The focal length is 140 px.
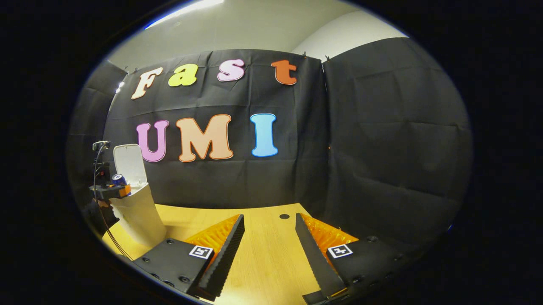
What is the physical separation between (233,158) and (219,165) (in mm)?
112

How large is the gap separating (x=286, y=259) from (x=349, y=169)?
29.33 inches

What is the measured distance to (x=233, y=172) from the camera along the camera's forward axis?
890 mm

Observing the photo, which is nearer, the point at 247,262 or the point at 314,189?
the point at 247,262

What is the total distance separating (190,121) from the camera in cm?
79.1

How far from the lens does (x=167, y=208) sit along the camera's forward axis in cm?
81.0

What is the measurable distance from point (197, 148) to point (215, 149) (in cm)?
12.6

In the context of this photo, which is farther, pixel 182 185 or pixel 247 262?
pixel 182 185

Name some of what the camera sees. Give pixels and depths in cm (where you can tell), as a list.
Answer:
- can (118, 178)
- wooden table (263, 254): 46.6 cm
- bin (138, 212)
- lid (127, 163)

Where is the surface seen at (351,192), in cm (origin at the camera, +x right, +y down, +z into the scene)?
(57.1, 20.1, 80.3)

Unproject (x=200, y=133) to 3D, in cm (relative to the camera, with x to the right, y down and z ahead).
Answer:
(-43.4, -24.1, 81.8)

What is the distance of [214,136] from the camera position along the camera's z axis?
2.755 ft

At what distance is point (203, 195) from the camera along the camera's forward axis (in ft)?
2.87

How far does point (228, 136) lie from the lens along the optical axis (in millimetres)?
860

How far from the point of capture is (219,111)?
0.83 m

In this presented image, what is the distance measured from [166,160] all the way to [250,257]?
856mm

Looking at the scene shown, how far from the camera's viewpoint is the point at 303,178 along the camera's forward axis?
0.99 meters
